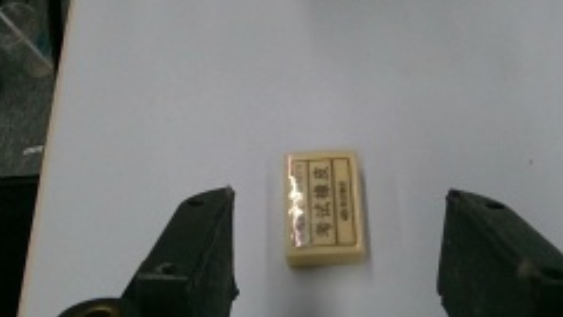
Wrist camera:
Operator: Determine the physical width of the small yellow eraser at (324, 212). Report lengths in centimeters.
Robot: 2.1
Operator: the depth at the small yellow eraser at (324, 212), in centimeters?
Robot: 14.9
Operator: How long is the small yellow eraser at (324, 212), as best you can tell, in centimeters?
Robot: 3.4
